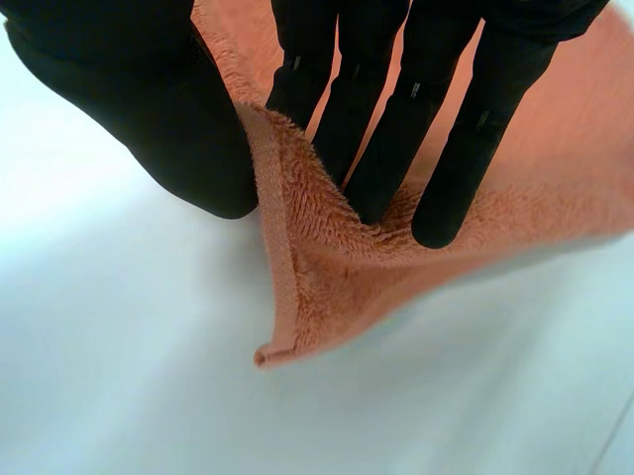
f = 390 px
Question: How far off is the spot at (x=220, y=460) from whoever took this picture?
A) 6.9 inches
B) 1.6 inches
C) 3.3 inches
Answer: A

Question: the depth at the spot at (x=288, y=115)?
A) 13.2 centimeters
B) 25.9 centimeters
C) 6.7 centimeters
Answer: A

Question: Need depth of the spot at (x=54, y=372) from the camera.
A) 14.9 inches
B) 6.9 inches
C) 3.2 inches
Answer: B

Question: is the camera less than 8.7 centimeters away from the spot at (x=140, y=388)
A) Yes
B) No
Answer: B

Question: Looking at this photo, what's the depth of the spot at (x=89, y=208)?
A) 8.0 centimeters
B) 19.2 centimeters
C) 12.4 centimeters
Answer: B

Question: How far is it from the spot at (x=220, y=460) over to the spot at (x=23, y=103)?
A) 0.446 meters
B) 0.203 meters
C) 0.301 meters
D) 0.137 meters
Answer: B

